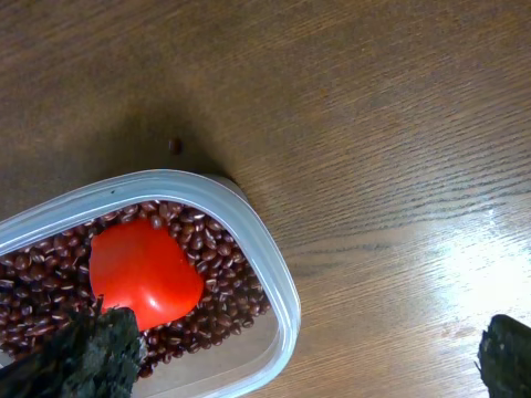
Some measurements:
Q: Which one's nearer to the gripper jaws — the red scoop at pixel 143,271 or the tub at pixel 269,260?
A: The tub
